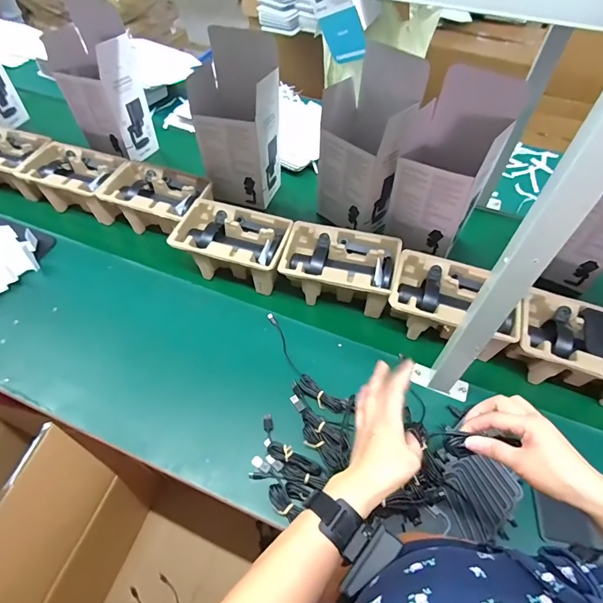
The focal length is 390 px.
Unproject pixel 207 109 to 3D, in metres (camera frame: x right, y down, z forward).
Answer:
(-0.206, -0.421, 0.857)

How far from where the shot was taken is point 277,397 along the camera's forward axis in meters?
0.696

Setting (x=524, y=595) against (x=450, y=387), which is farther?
(x=450, y=387)

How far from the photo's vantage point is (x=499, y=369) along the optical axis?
2.434ft

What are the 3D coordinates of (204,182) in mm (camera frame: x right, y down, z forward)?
(-226, -278, 909)

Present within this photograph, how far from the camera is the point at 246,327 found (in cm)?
80.2

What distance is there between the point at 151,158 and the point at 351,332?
31.55 inches

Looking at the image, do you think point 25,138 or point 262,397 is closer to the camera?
point 262,397

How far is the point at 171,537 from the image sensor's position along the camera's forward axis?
3.149ft

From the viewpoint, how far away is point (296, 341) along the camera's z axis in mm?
761

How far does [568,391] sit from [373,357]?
358 mm

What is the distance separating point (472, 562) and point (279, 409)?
451mm

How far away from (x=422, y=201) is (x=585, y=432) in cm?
51.2

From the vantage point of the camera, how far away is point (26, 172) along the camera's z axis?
90.5 centimetres

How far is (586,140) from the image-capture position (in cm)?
33.0

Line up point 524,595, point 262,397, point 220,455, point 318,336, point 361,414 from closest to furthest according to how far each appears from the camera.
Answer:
1. point 524,595
2. point 361,414
3. point 220,455
4. point 262,397
5. point 318,336

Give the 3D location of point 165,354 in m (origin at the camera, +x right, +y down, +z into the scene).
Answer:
(-0.272, 0.107, 0.780)

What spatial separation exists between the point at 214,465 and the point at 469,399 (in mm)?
453

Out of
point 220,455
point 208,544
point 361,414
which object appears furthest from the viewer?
point 208,544

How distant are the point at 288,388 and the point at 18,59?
5.317ft

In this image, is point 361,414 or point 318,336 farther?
point 318,336

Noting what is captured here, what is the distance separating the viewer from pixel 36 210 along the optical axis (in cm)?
109.0

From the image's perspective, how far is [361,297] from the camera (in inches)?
32.24
